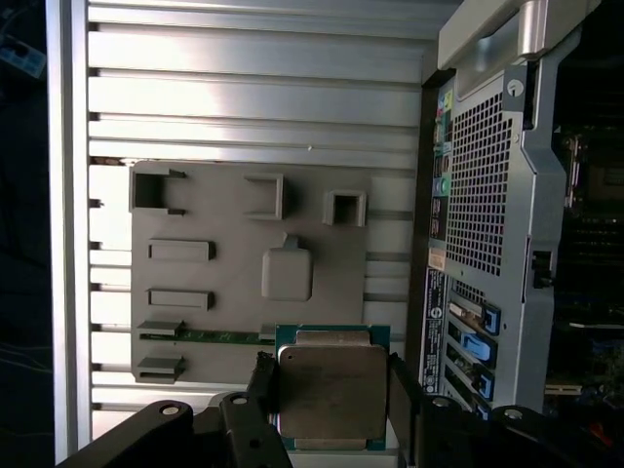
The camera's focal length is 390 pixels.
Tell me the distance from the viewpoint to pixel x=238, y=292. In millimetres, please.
~363 millimetres
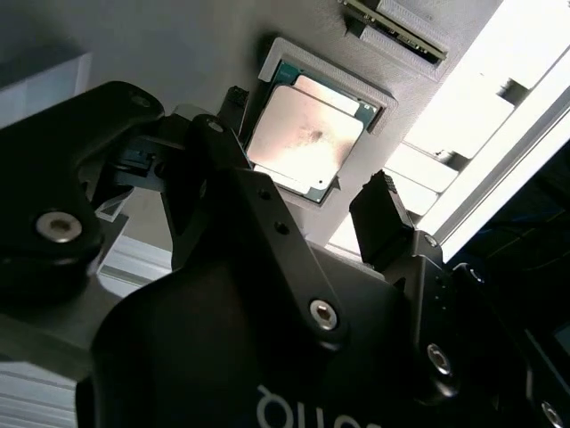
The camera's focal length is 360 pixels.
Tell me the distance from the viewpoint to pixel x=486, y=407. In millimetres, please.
~80 millimetres
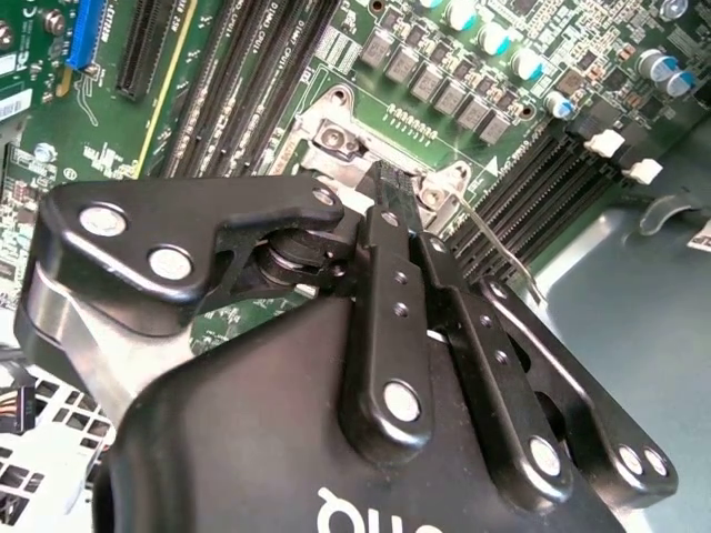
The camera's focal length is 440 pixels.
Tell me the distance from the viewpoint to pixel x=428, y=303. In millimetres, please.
~113 millimetres
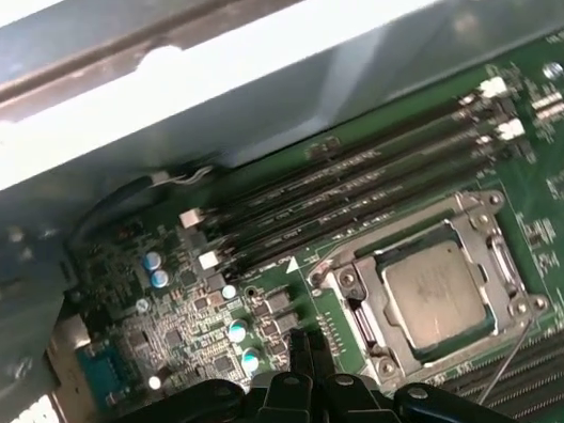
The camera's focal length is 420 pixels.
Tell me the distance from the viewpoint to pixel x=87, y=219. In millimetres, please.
~146 millimetres
